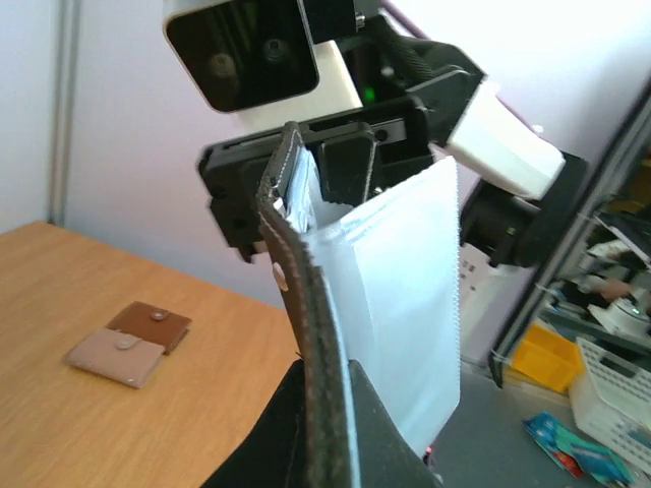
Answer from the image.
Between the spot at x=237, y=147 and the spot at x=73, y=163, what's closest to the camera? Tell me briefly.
That's the spot at x=237, y=147.
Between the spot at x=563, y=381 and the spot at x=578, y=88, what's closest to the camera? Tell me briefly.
That's the spot at x=578, y=88.
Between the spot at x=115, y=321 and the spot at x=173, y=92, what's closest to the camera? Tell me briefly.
That's the spot at x=115, y=321.
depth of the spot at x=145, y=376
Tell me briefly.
The spot at x=145, y=376 sits about 562 mm away.
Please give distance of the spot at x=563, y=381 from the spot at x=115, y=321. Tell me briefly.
894 mm
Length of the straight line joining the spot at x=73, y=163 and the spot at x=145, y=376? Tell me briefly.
Approximately 521 mm.
